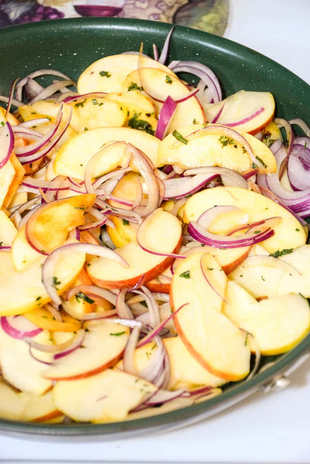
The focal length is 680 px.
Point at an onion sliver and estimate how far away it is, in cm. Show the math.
Pixel: (223, 239)
Edges: (188, 224), (272, 236)
Size in pixels = √((272 − 188)² + (236 − 224)²) = 85 px
Real size ≈ 4.7 cm
Depth = focal length × real size ÷ size in pixels = 680 × 4.7 ÷ 85 = 37.6 cm
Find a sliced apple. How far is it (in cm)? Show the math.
Pixel: (207, 319)
Edges: (184, 260), (231, 380)
Size in pixels = √((231 − 184)² + (380 − 260)²) = 129 px
Real size ≈ 6.6 cm
Depth = focal length × real size ÷ size in pixels = 680 × 6.6 ÷ 129 = 34.8 cm
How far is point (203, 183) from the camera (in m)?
0.411
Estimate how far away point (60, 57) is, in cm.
49.1
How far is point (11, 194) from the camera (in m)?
0.415
